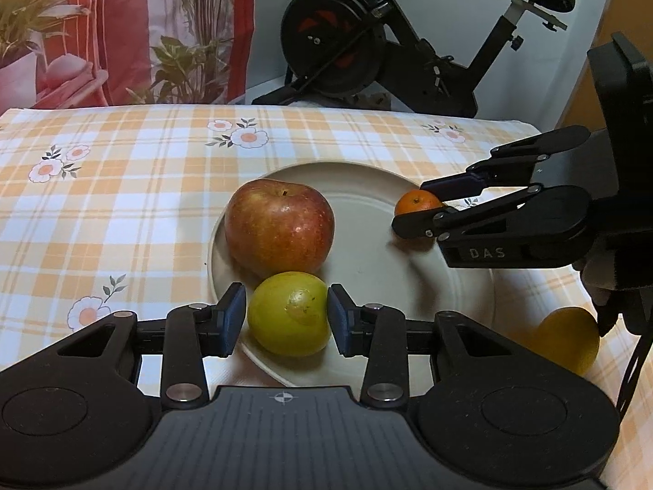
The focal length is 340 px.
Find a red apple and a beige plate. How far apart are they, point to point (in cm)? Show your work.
Red apple: at (280, 225), depth ~ 18.5 cm
Beige plate: at (409, 277), depth ~ 23.5 cm
Difference in the image plane ~ 10.2 cm
Depth difference = 23.5 - 18.5 = 5.0 cm
Total distance = sqrt(difference in the image plane**2 + depth difference**2) = sqrt(10.2**2 + 5.0**2) = 11.4 cm
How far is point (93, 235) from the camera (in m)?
0.234
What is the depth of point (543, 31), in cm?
88.8
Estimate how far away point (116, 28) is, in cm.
51.7
